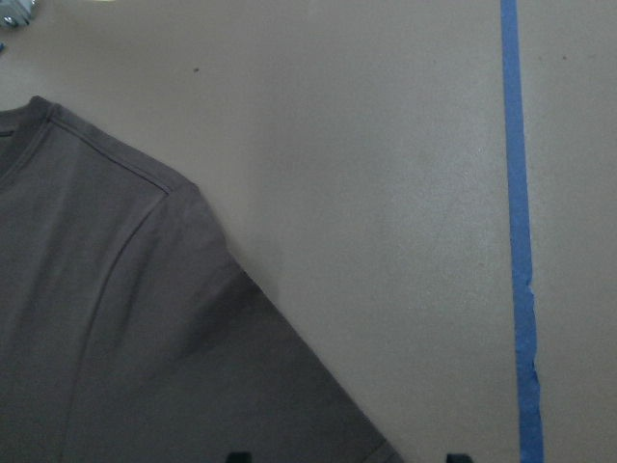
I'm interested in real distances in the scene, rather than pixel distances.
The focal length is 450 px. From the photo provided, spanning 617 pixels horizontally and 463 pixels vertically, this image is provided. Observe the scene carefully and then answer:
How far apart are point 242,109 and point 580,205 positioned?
0.214m

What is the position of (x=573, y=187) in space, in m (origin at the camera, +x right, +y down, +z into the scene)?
(0.145, -0.023, 0.244)

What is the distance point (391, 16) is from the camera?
314 millimetres

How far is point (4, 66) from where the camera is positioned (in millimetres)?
362

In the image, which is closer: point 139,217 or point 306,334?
point 306,334

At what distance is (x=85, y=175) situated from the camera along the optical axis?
0.992 feet

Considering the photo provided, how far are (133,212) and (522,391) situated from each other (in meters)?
0.241

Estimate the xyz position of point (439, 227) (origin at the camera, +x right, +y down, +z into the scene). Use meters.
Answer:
(0.072, -0.002, 0.248)

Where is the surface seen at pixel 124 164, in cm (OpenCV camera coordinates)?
(-12.5, -4.4, 30.0)

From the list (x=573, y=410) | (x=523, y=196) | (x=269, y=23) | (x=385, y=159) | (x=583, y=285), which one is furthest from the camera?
(x=269, y=23)

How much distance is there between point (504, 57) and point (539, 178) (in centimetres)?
8.9

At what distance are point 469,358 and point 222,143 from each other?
19.8 centimetres

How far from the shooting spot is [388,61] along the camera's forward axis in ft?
0.982

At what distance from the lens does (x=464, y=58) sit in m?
0.290

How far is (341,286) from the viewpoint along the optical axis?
244 millimetres

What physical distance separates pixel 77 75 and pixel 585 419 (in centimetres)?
39.3

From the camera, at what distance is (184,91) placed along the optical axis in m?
0.319

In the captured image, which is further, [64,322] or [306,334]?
[64,322]

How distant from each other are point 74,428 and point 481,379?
0.212m

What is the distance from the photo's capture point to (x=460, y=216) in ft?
0.816

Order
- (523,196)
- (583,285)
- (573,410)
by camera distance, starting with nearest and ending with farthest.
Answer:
(573,410) → (583,285) → (523,196)

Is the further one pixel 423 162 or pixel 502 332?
pixel 423 162

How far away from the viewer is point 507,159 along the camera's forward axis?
25.7 cm
